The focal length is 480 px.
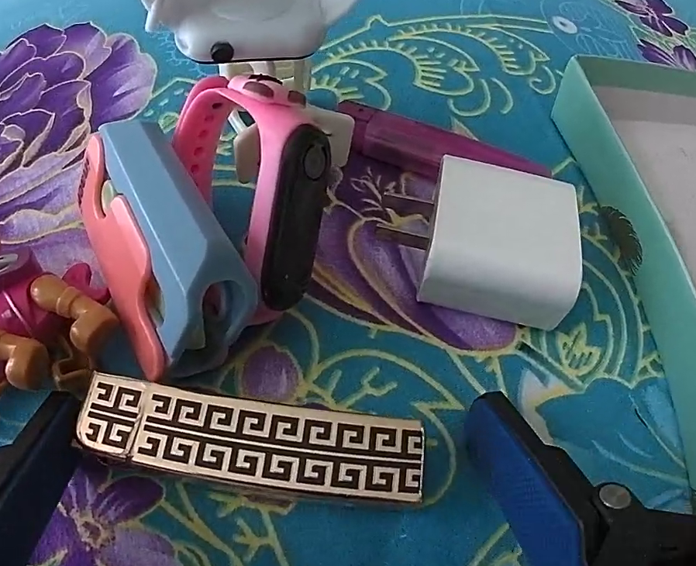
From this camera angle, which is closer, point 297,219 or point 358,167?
point 297,219

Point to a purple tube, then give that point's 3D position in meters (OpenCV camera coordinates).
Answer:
[414, 141], at (0.023, -0.048, 0.156)

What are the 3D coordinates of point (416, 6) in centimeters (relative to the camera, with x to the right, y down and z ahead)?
(3.9, -13.6, 20.8)

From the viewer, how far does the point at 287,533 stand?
99mm

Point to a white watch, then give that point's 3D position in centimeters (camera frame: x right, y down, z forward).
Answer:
(252,12), at (-2.2, -6.9, 10.6)

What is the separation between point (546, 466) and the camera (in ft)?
0.276

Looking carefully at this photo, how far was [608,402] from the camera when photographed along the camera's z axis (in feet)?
0.395

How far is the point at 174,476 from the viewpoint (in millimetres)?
97

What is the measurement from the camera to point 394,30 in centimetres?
19.7

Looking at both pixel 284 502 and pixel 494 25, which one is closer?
pixel 284 502

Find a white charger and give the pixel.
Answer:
[504,245]

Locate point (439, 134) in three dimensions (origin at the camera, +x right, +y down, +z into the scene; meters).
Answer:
(0.033, -0.051, 0.159)

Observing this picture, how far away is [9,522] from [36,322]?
5.6 centimetres

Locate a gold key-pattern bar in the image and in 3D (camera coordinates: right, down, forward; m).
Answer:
(253,448), at (-0.020, 0.036, 0.098)

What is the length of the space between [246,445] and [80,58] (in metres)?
0.198

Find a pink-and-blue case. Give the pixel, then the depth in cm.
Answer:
[159, 250], 9.7 cm

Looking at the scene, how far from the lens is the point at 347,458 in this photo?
10.0cm

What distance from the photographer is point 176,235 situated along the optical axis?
96 millimetres

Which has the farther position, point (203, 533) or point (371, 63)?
point (371, 63)

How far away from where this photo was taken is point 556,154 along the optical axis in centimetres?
16.9

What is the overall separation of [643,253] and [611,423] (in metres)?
0.052

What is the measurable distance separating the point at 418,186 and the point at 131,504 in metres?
0.130

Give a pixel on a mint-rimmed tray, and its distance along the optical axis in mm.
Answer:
[654, 226], 119 mm
